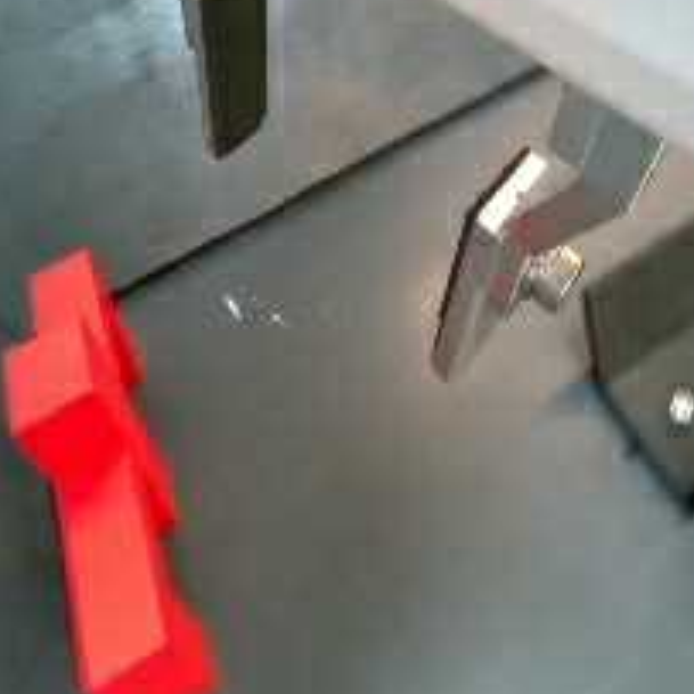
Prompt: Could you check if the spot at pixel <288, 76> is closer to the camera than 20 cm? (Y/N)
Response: N

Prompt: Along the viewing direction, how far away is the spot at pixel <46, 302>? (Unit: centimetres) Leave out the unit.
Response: 24.3

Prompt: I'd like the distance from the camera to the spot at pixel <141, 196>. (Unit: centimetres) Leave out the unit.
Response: 32.1

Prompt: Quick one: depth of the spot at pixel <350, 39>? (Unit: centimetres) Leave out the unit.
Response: 35.0

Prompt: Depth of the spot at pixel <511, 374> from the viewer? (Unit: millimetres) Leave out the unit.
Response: 296

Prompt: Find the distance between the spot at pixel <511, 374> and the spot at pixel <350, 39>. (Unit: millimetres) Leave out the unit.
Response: 192

